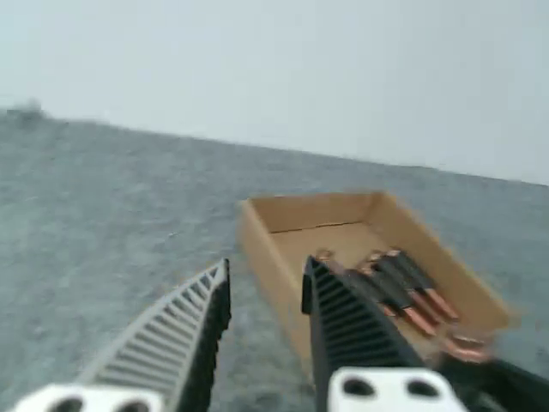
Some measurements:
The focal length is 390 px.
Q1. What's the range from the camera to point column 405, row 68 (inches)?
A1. 18 in

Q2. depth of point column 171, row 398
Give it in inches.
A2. 3 in

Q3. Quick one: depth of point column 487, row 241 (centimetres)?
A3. 44 cm

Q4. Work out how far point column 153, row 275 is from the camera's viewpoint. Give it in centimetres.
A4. 27 cm

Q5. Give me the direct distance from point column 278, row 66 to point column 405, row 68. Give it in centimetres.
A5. 15 cm

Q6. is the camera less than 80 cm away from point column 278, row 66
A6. yes

